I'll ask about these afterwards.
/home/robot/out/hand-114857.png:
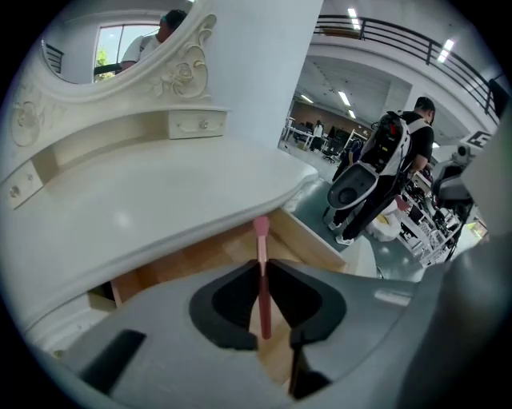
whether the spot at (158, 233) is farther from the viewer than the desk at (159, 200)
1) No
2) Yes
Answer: 1)
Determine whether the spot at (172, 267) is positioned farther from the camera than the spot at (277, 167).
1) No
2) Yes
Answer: 1)
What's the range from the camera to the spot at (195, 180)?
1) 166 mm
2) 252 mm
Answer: 1)
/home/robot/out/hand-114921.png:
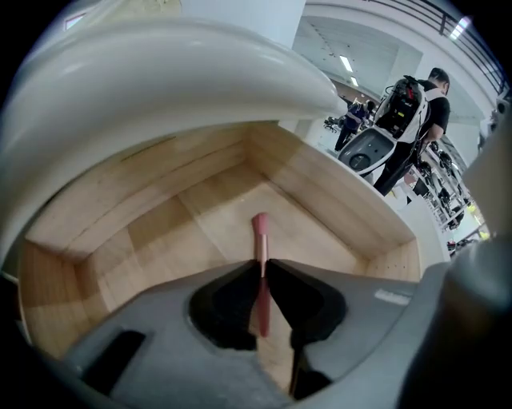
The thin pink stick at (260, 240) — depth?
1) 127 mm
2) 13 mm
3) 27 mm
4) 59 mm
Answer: 1)
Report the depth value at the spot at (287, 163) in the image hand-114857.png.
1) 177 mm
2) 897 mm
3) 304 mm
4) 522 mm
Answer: 3)
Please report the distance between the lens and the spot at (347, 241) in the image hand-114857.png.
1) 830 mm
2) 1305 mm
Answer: 2)
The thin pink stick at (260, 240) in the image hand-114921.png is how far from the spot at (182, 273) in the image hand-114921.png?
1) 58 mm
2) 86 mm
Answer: 2)
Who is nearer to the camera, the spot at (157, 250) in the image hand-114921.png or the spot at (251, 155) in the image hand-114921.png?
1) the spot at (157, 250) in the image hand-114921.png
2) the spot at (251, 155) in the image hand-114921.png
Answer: 1)
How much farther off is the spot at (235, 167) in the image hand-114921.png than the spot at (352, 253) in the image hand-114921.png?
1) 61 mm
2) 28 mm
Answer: 1)
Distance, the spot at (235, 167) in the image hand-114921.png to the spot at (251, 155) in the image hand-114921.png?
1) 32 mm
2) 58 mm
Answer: 1)
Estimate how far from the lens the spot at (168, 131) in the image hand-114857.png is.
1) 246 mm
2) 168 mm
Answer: 1)
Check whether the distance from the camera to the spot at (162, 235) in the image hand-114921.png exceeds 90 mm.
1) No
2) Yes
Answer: 2)
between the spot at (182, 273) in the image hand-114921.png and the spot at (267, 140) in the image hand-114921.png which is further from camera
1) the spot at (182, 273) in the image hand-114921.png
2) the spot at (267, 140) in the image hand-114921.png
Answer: 2)
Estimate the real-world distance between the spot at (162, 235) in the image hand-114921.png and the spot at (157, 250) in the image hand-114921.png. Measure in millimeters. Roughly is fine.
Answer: 18 mm
